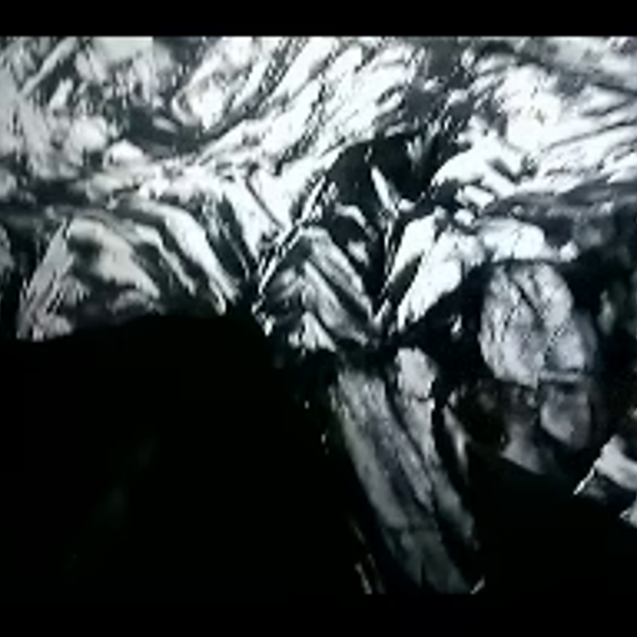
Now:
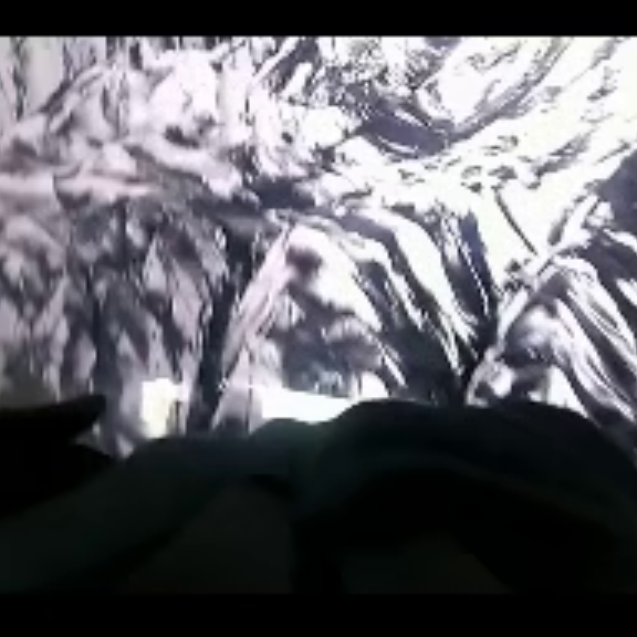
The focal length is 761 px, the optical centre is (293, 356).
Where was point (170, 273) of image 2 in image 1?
out of view
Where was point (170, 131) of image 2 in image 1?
out of view
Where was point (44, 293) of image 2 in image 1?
out of view
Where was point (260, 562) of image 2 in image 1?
on the gripper
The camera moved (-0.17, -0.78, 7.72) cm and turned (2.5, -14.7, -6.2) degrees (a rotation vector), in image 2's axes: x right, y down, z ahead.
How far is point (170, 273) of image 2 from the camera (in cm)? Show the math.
In image 1: out of view, so can't triangulate
Depth ≈ 53.0 cm
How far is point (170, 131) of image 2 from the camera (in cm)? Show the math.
In image 1: out of view, so can't triangulate
Depth ≈ 53.6 cm
